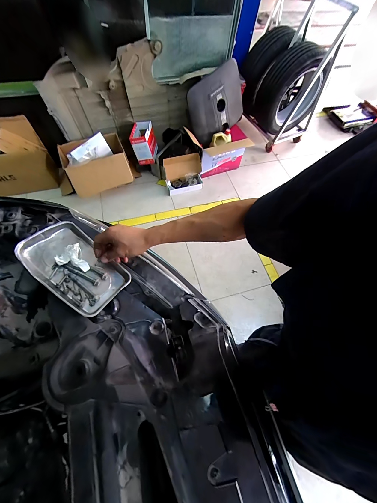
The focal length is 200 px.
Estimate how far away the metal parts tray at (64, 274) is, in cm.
48.2
